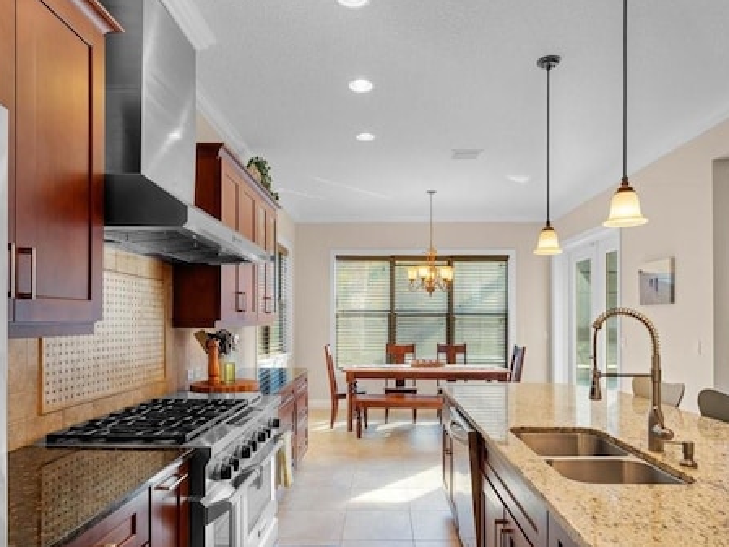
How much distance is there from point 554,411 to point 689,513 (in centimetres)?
142

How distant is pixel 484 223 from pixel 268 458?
5776 mm

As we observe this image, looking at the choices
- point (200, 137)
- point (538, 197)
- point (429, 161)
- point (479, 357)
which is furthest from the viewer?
point (479, 357)

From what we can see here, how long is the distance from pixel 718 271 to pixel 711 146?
894 millimetres

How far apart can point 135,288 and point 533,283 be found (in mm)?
6114

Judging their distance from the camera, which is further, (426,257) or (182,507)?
(426,257)

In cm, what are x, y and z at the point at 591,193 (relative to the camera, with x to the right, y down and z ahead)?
(259, -90, 614)

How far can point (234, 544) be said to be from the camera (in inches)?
91.6

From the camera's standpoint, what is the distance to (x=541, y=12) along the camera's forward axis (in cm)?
258

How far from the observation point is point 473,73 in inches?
128

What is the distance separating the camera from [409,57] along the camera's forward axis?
3040 mm

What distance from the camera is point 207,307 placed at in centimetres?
333

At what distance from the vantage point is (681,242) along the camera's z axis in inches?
165

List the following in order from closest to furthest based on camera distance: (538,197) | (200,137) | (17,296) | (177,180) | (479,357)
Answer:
(17,296) → (177,180) → (200,137) → (538,197) → (479,357)

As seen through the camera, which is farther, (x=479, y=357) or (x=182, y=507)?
(x=479, y=357)

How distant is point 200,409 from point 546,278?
20.3ft

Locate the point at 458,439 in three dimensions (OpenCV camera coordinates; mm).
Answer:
(493, 867, 2764)

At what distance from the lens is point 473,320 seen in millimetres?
7851

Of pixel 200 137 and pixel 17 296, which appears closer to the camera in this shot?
pixel 17 296

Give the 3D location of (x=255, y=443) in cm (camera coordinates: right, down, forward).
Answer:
(-54, 85, 264)

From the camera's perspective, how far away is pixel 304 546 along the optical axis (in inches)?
124

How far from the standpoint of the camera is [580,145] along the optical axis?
458 centimetres

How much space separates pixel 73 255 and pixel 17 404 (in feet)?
2.20
